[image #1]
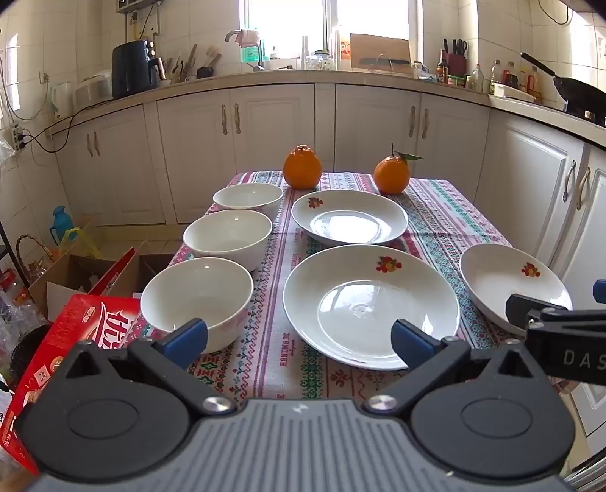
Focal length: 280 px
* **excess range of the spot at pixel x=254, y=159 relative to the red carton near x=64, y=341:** 842 millimeters
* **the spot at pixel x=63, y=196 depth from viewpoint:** 1291 millimeters
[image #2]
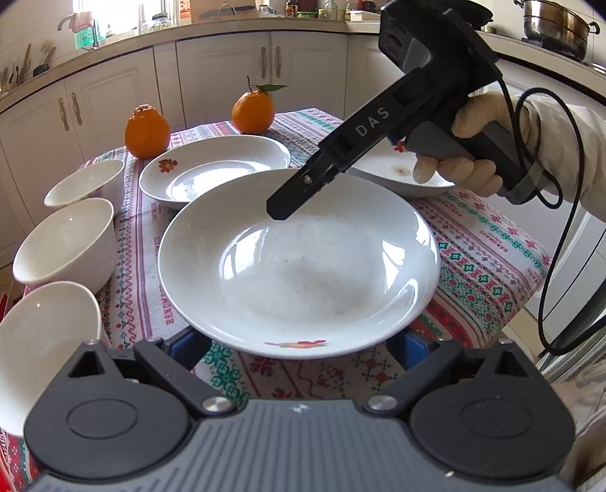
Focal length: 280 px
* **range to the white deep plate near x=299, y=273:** 186 millimeters
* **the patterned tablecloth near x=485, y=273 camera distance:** 218 millimeters
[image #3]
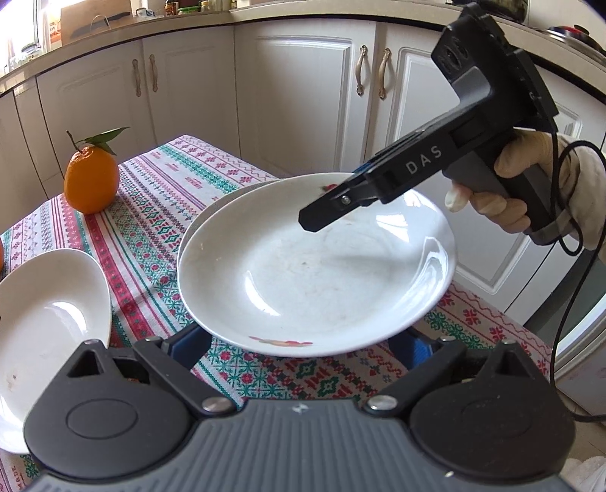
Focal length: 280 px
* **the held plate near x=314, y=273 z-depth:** 179 millimeters
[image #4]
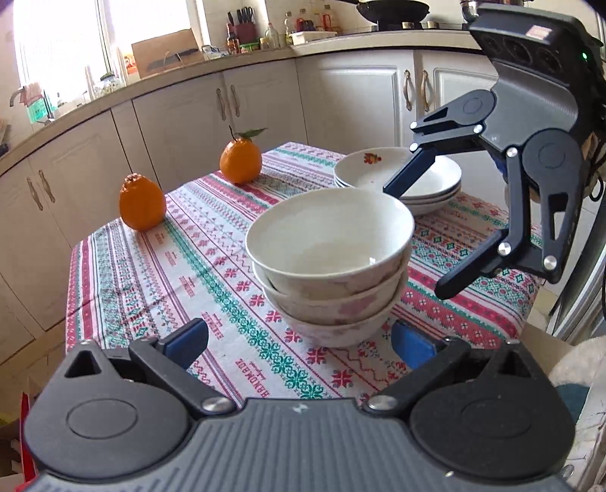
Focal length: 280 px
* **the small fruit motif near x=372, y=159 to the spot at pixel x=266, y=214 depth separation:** 219 millimeters
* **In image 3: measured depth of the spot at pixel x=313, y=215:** 171 millimeters
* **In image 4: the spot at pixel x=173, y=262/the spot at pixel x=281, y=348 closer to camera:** The spot at pixel x=281, y=348
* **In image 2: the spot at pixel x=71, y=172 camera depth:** 833 millimeters
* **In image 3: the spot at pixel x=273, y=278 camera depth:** 178 millimeters
